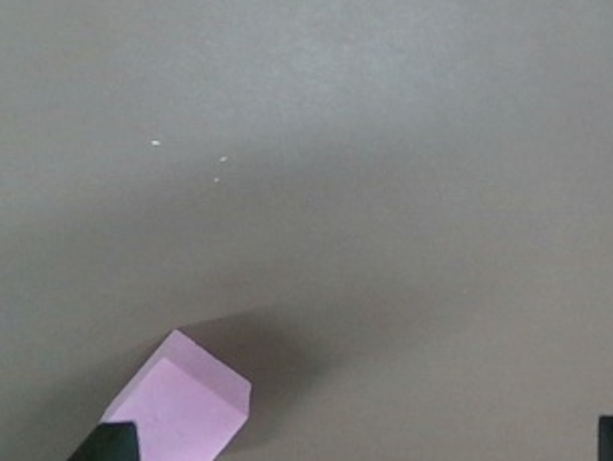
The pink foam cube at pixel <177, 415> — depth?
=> The camera is 44.7 cm from the pink foam cube at pixel <177, 415>.
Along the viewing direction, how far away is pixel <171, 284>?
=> It's about 49.7 cm away.
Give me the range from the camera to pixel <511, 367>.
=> The depth is 51.4 cm.
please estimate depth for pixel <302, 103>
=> I'd estimate 48.6 cm.
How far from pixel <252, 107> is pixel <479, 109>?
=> ~14.4 cm
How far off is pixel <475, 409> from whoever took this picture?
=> Roughly 51.6 cm.
